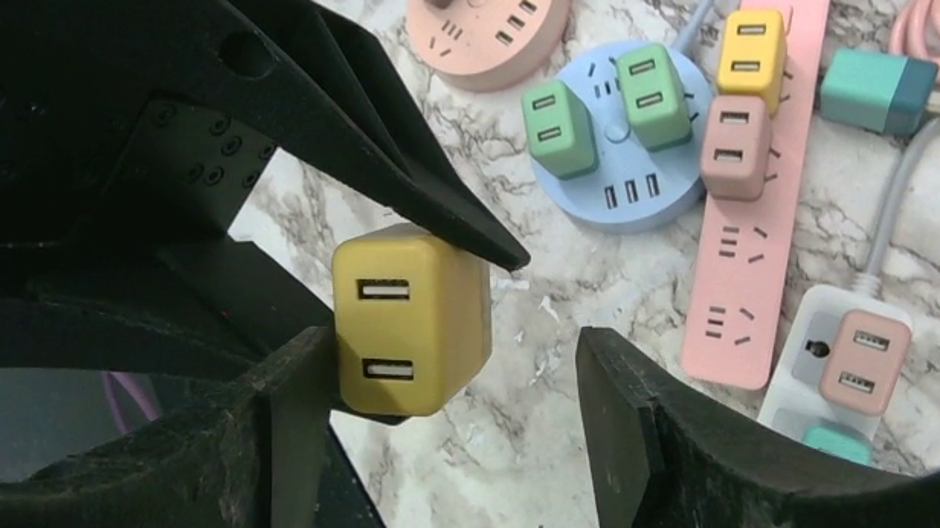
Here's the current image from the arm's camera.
Find the depth of the pink power strip at 742,263. [mm] Return JSON. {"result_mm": 336}
Find the depth of the teal plug at 881,98. [mm] Return JSON. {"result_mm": 308}
The pink power strip at 742,263, left or right of the fingertips, and how much? [mm] Return JSON. Positive means right. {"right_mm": 138}
The teal plug at 881,98, left or right of the fingertips, and how much? [mm] Return JSON. Use signs: + is right. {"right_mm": 193}
